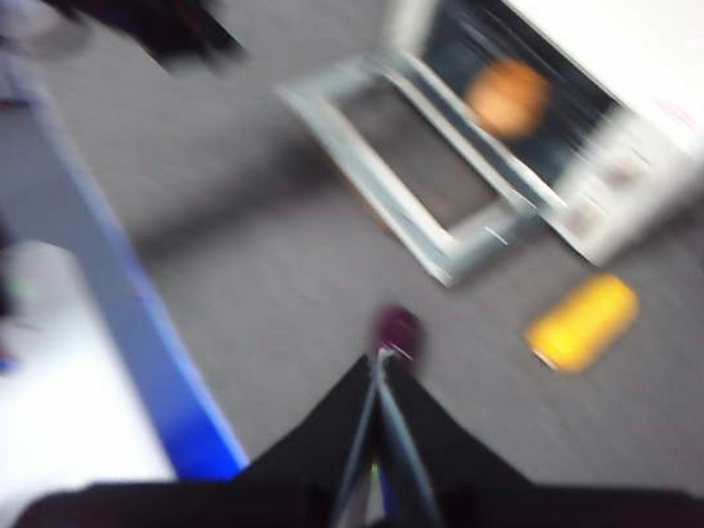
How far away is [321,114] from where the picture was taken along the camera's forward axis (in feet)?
2.18

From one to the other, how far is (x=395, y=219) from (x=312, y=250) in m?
0.09

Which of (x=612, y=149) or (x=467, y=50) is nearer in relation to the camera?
(x=612, y=149)

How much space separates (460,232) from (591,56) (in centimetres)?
22.2

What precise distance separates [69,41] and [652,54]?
2.121 feet

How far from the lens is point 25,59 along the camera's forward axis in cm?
70.0

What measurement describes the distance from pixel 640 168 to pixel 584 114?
0.236 ft

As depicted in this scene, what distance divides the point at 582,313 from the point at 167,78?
1.767ft

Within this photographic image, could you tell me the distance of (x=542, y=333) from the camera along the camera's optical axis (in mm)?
561

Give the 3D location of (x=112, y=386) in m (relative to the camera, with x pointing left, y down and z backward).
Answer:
(0.205, 0.105, -0.520)

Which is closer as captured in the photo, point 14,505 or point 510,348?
point 14,505

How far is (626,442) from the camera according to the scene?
54.5 centimetres

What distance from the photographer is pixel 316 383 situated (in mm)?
544

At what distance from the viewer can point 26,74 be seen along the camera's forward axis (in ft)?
2.25

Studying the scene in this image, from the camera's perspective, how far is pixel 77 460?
486mm

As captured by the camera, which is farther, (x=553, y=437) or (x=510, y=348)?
(x=510, y=348)

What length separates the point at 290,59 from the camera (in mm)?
750

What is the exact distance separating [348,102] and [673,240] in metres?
0.42

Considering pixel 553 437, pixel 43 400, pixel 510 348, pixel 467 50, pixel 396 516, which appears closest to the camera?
pixel 396 516

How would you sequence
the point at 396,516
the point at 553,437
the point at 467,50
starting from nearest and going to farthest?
the point at 396,516 < the point at 553,437 < the point at 467,50

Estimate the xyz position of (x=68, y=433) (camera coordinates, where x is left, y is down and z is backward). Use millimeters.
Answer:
(230, 138, -495)

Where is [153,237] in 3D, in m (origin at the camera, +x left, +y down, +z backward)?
(0.199, -0.026, -0.601)

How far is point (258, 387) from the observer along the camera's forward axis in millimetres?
537
